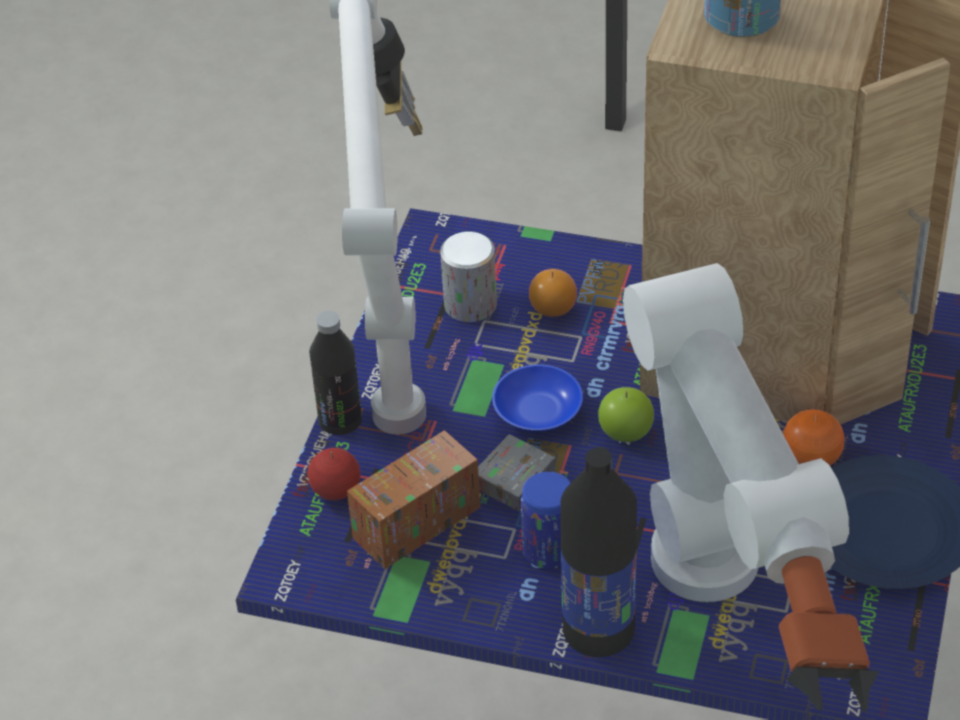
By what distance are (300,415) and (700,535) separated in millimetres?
1580

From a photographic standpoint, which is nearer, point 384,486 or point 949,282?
point 384,486

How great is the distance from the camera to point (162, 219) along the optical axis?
14.698 ft

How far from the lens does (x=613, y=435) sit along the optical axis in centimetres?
285.6

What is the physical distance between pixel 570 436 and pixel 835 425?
348 millimetres

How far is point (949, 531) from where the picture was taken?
2745 mm

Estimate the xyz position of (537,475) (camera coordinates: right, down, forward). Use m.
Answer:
(0.071, 0.142, 2.692)

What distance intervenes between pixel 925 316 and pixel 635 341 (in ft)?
1.892

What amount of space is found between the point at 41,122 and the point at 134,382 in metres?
0.839

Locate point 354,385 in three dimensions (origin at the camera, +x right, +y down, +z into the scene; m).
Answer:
(-0.164, 0.033, 2.867)

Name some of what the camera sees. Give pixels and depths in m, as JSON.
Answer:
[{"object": "box", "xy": [414, 499], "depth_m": 2.705}, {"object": "bottle", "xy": [598, 558], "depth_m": 2.507}]

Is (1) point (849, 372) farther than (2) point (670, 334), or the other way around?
(1) point (849, 372)

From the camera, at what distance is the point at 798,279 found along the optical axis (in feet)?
8.912

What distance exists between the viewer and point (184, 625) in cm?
374.3

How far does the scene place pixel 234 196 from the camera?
4522 mm

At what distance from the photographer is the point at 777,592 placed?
2699mm

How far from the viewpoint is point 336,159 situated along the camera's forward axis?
4592 mm

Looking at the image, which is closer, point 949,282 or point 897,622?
point 897,622
